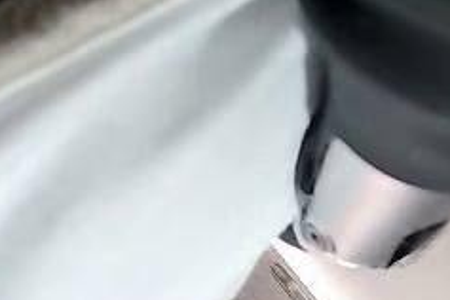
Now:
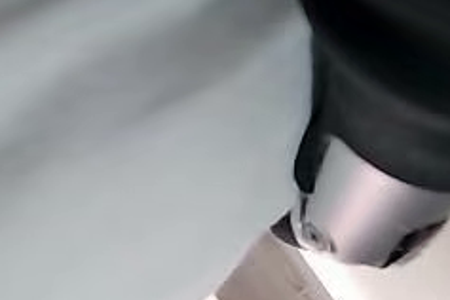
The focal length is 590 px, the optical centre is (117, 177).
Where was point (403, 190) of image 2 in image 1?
on the gripper
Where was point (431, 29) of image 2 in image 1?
on the gripper
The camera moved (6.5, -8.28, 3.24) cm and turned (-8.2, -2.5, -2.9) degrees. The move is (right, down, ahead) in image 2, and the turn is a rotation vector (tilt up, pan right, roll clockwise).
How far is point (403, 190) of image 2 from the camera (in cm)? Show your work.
Same point in image 1: it moves with the camera, so can't triangulate
Depth by eye ≈ 11.2 cm
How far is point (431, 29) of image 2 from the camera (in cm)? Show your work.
Same point in image 1: it moves with the camera, so can't triangulate
Depth by eye ≈ 7.9 cm
